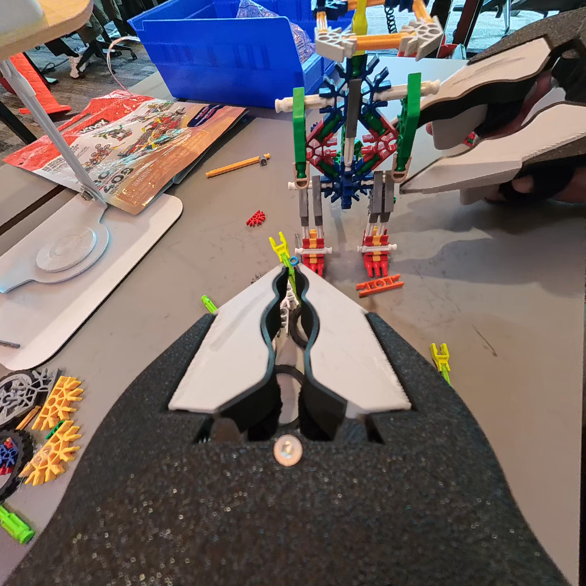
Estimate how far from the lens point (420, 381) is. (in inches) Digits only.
2.7
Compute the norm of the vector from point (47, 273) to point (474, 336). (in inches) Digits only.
15.7
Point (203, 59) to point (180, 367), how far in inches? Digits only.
19.3
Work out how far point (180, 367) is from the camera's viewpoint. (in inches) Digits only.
2.9
